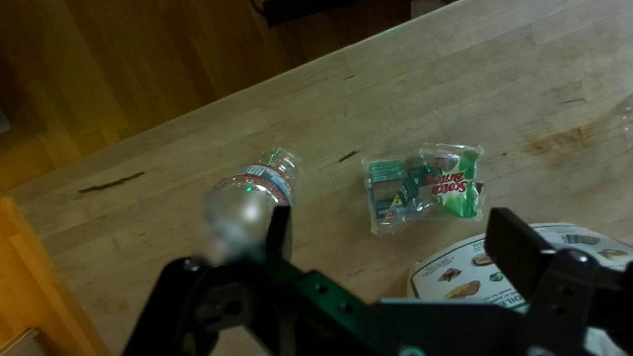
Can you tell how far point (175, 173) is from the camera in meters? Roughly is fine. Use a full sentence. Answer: Point (175, 173) sits 0.40 m from the camera.
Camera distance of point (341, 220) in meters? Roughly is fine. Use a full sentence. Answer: The camera sees point (341, 220) at a depth of 0.41 m.
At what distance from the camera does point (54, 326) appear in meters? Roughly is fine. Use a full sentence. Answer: Point (54, 326) lies at roughly 1.50 m from the camera.
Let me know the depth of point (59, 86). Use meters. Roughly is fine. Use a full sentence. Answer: Measured from the camera, point (59, 86) is 1.28 m away.
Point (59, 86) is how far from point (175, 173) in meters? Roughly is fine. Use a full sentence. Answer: Point (175, 173) and point (59, 86) sit about 1.20 m from each other.
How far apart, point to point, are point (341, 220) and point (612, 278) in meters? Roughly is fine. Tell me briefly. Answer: Straight-line distance, point (341, 220) to point (612, 278): 0.30 m.
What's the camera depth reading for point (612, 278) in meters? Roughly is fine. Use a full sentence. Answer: The camera's distance to point (612, 278) comes out to 0.11 m.
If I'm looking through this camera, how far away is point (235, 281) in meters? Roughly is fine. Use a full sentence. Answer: From where the picture was taken, point (235, 281) is about 0.11 m away.
